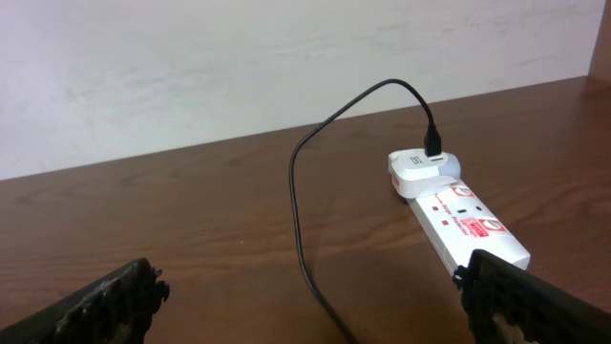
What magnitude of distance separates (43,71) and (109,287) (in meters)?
0.65

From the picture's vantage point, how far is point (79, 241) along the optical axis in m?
0.41

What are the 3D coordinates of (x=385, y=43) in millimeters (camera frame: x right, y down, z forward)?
(146, -225, 548)

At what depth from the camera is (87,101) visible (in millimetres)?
570

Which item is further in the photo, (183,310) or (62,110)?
(62,110)

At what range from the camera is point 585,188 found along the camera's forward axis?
1.116 ft

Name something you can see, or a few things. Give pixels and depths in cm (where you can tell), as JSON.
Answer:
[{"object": "black charger cable", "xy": [296, 215]}, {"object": "white socket strip", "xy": [468, 225], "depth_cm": 28.6}]

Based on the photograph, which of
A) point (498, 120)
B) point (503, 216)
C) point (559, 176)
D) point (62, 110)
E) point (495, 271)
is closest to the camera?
point (495, 271)

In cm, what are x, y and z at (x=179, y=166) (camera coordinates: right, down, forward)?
(-22.0, -0.7, 55.0)

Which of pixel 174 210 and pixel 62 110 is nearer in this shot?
pixel 174 210

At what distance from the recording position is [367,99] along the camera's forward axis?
60.2 centimetres

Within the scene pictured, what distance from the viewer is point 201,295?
30.0cm

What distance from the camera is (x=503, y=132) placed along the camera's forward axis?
1.509ft

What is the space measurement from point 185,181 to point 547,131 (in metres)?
0.55

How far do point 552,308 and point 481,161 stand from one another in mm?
402

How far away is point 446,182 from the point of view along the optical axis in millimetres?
329

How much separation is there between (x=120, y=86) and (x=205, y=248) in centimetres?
38.5

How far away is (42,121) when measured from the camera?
585 millimetres
